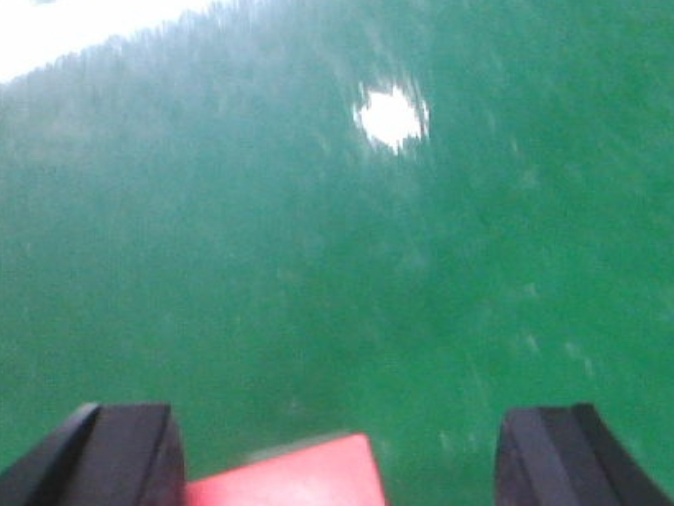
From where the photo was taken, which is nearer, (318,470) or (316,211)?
(318,470)

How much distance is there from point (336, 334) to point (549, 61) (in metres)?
0.077

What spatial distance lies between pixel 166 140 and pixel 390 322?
0.061 metres

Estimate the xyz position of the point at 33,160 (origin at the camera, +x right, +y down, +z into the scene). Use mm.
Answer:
(-63, -19, 170)

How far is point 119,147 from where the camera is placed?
0.172 m

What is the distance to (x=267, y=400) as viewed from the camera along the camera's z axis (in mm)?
162

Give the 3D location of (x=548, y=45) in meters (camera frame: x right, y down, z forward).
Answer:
(0.047, -0.046, 0.182)

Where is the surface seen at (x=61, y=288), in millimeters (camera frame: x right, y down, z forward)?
(-56, 7, 165)

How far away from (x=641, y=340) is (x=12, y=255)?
0.130m

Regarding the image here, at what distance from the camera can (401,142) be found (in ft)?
0.573

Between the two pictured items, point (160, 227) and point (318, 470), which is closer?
point (318, 470)

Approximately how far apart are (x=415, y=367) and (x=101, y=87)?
89 millimetres

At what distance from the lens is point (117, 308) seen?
0.540ft

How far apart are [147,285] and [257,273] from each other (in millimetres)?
22

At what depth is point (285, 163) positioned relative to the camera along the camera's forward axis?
17.3 centimetres

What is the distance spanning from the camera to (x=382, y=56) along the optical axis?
0.587 ft

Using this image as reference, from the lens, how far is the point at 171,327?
164 mm

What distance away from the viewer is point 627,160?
17.7 cm

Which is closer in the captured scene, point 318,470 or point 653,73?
point 318,470

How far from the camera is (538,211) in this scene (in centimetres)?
17.4

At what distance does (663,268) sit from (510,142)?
0.042 meters
